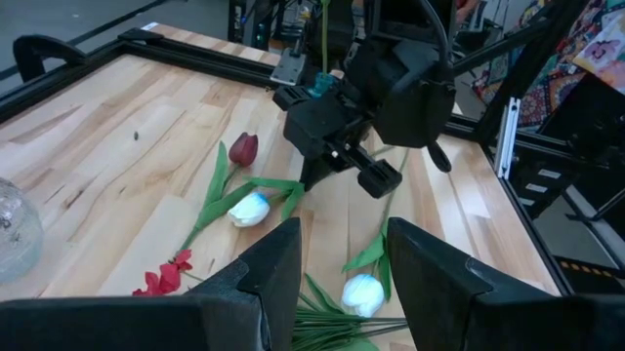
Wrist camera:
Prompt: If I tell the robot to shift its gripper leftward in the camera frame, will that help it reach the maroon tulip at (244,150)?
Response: yes

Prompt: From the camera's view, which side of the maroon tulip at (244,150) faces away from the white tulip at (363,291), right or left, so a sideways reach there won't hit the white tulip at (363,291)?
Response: left

